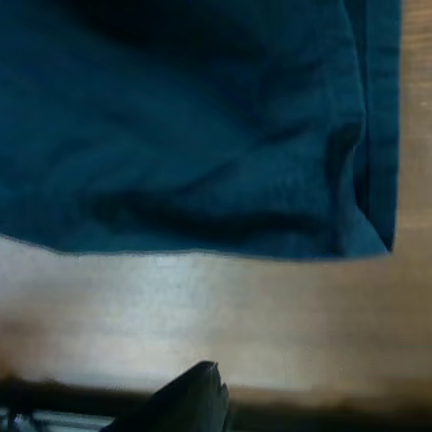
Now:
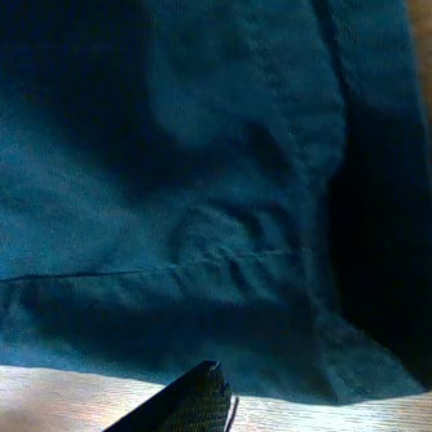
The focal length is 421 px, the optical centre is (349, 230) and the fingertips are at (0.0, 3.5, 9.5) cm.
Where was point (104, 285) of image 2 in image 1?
[194, 200]
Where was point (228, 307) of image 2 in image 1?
[278, 213]
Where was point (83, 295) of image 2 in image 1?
[178, 207]
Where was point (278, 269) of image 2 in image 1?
[313, 192]
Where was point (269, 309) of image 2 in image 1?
[306, 217]
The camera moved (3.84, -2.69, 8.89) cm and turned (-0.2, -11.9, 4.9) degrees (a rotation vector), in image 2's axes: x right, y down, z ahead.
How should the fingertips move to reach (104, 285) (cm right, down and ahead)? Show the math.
Same point in image 1: (194, 200)
Lens distortion: small
With the camera's turn undone = (194, 200) rotated by (0.2, 11.9, -4.9) degrees = (285, 209)
Shift in x = 285 - 104 = 181 px
Pixels from centre = 285 - 349 = -64 px
Depth = (focal length * move right - pixels from centre * move ahead) / shift = (421 * 3.84 - (-64) * 8.89) / 181 = (1616.64 - (-568.96)) / 181 = 2185.6 / 181 = 12.1 cm
Right of the camera = (x - centre x) * depth / focal length = (104 - 349) * 12.1 / 421 = -7.0 cm
Down from the camera = (y - centre y) * depth / focal length = (285 - 230) * 12.1 / 421 = 1.6 cm
From the fingertips = (right, down, depth) - fingertips = (-7.0, 1.6, 12.1) - (0.0, 3.5, 9.5) = (-7.0, -1.9, 2.6) cm
Between the fingers? no
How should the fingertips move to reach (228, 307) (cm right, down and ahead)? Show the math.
Same point in image 1: (278, 213)
Lens distortion: small
With the camera's turn undone = (278, 213) rotated by (0.2, 11.9, -4.9) degrees = (365, 214)
Shift in x = 365 - 228 = 137 px
Pixels from centre = 365 - 349 = 16 px
Depth = (focal length * move right - pixels from centre * move ahead) / shift = (421 * 3.84 - 16 * 8.89) / 137 = (1616.64 - 142.24) / 137 = 1474.4 / 137 = 10.8 cm
Right of the camera = (x - centre x) * depth / focal length = (228 - 349) * 10.8 / 421 = -3.1 cm
Down from the camera = (y - centre y) * depth / focal length = (307 - 230) * 10.8 / 421 = 2.0 cm
From the fingertips = (right, down, depth) - fingertips = (-3.1, 2.0, 10.8) - (0.0, 3.5, 9.5) = (-3.1, -1.5, 1.3) cm
Between the fingers? no
